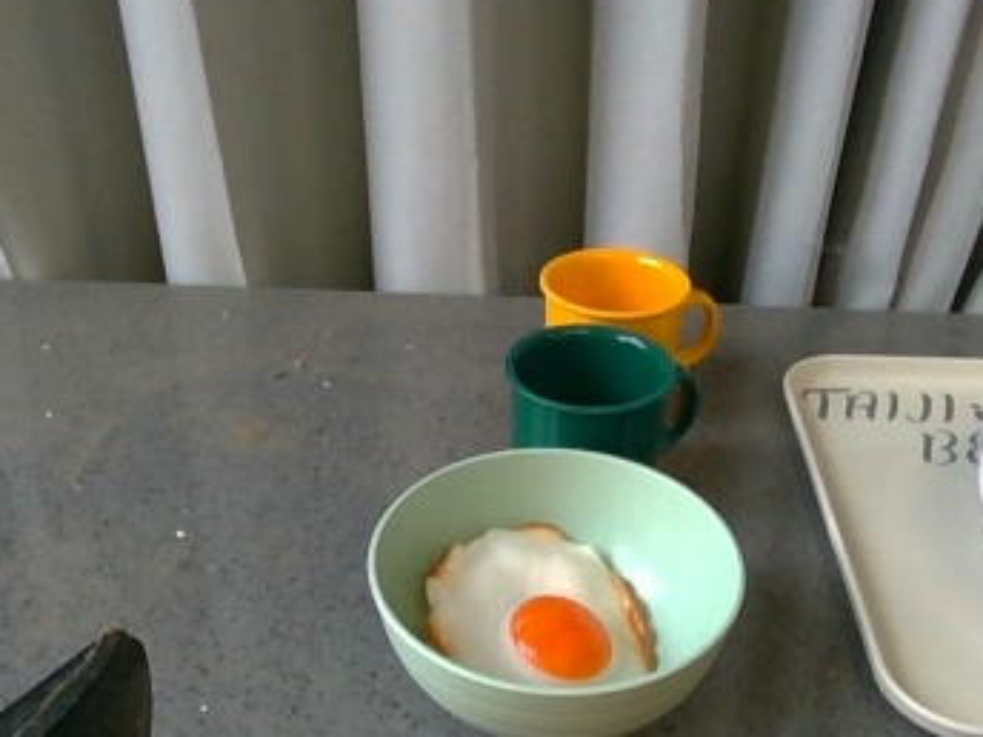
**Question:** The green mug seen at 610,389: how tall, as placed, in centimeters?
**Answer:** ~6.6 cm

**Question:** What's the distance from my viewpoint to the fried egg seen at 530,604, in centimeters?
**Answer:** ~41.1 cm

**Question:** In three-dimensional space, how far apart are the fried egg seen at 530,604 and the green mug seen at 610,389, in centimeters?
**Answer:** ~13.4 cm

